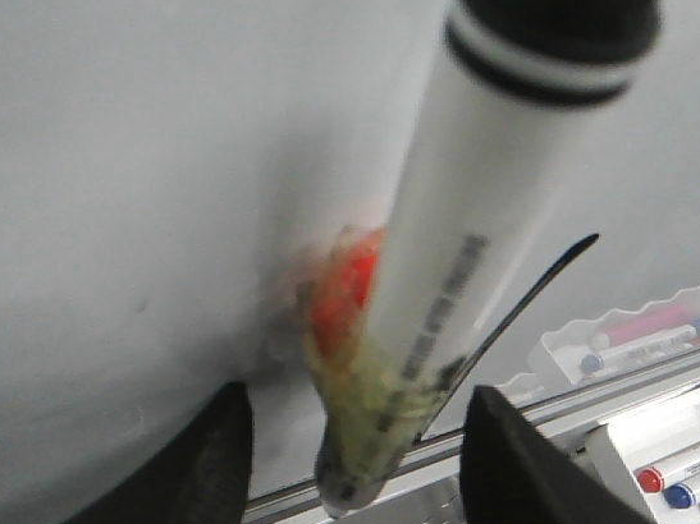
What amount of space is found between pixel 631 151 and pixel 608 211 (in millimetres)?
19

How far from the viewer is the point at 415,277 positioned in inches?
2.69

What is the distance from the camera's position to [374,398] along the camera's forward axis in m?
0.09

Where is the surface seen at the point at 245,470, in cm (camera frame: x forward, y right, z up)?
(11.5, -1.9, -3.7)

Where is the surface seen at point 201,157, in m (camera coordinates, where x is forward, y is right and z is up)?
(0.071, -0.017, 0.012)

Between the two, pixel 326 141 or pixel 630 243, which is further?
pixel 630 243

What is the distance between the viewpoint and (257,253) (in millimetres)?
91

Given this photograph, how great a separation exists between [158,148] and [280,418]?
0.10m

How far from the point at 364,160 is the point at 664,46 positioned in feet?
0.15

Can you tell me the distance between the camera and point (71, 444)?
0.12 meters

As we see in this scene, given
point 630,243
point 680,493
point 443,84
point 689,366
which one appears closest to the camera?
point 443,84

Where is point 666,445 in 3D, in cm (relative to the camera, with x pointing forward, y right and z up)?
(43.5, 21.6, -12.6)

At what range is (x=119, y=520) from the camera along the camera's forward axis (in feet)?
0.23

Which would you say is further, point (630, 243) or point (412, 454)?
point (412, 454)

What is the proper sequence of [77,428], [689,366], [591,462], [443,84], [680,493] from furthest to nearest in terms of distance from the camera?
[591,462]
[680,493]
[689,366]
[77,428]
[443,84]

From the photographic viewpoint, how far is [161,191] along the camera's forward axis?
7.3cm

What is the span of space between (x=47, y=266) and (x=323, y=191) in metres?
0.04

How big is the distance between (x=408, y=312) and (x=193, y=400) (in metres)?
0.07

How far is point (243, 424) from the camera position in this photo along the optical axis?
11.1cm

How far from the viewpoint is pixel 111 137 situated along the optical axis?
0.06m

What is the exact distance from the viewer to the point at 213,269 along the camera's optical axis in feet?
0.29

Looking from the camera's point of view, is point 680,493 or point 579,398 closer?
point 579,398
